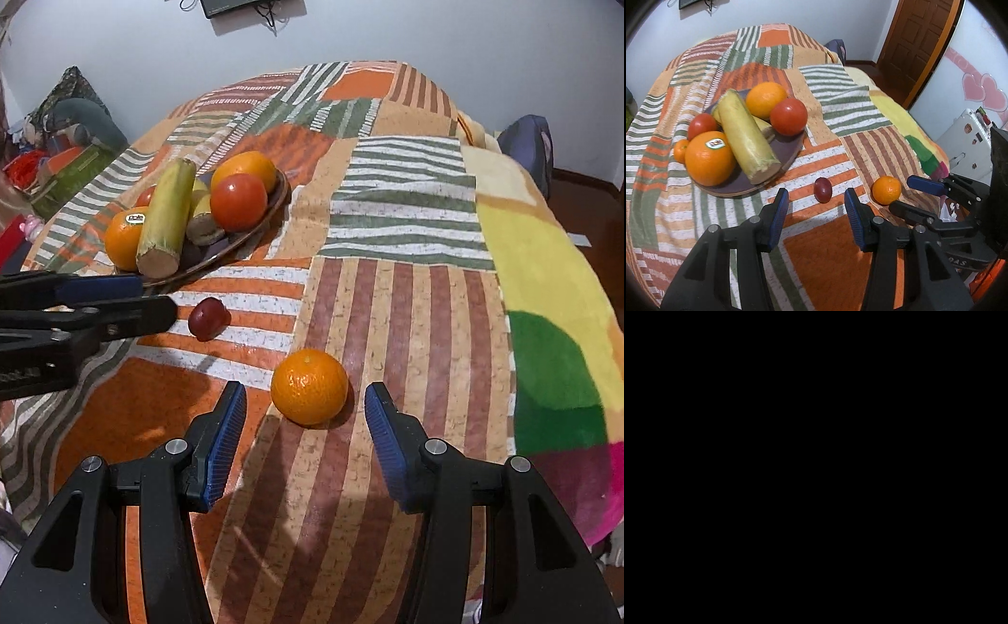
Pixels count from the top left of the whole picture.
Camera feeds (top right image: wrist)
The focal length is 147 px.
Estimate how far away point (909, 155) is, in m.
0.216
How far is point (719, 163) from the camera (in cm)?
12.5
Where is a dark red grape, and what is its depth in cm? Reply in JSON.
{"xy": [823, 193], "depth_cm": 14.9}
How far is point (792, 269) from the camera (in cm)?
10.2
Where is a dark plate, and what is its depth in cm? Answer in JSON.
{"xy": [785, 149], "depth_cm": 18.0}
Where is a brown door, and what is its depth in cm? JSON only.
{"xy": [917, 48], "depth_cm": 107.7}
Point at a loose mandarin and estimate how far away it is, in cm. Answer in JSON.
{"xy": [886, 190], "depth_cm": 15.2}
